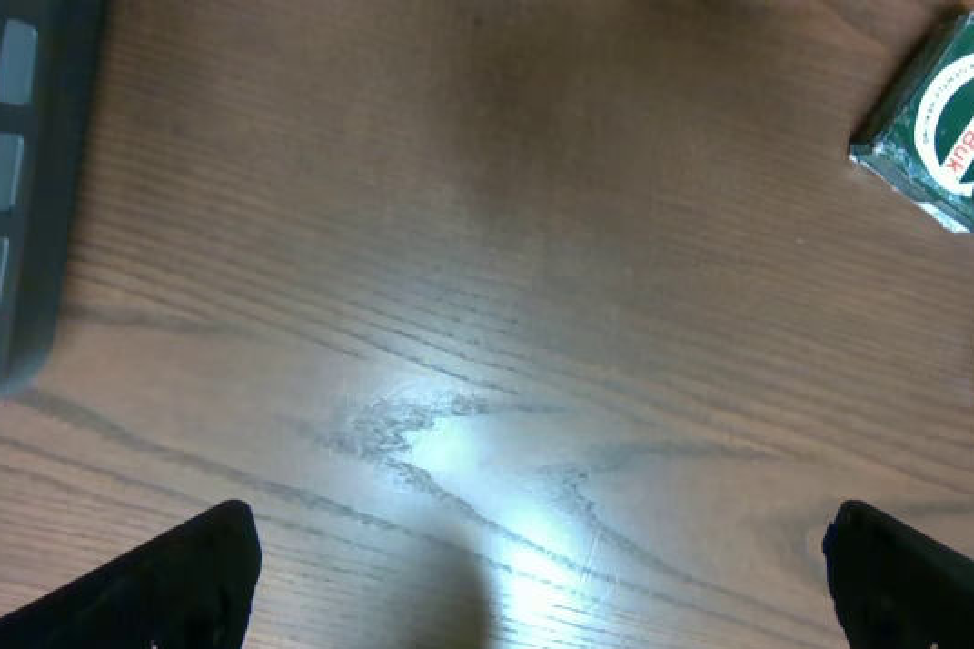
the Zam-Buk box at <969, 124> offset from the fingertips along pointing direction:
172 mm
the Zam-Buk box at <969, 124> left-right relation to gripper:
Right
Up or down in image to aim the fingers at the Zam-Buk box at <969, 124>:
Up
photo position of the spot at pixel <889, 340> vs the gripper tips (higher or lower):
Higher
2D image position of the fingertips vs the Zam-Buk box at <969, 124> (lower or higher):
Lower
